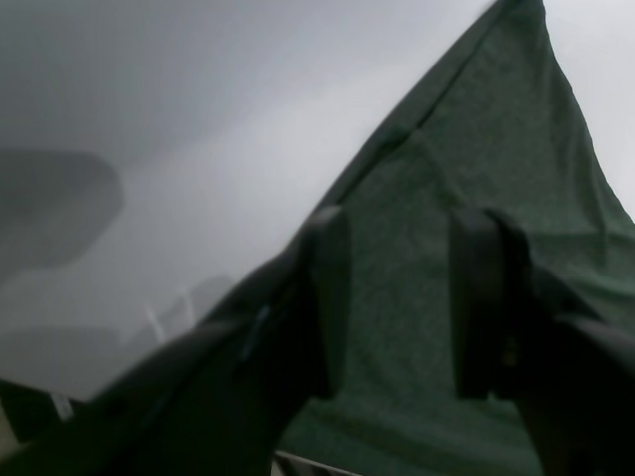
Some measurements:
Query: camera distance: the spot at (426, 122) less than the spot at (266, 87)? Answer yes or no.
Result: no
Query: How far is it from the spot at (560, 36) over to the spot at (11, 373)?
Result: roughly 34.4 centimetres
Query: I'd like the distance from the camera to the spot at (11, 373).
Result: roughly 19.6 centimetres
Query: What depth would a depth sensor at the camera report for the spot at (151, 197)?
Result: roughly 20.4 centimetres
